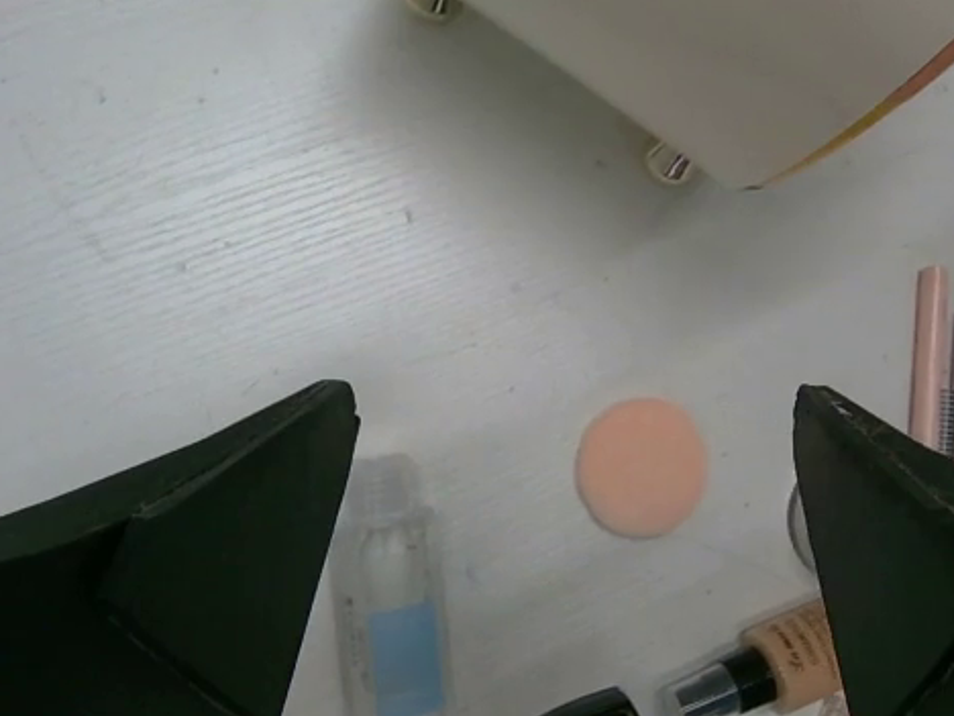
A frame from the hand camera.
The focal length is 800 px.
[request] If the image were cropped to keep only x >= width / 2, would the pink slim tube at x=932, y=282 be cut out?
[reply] no
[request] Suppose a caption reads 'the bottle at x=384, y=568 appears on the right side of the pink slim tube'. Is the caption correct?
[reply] no
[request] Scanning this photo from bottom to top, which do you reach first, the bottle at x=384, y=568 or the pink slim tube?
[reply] the bottle
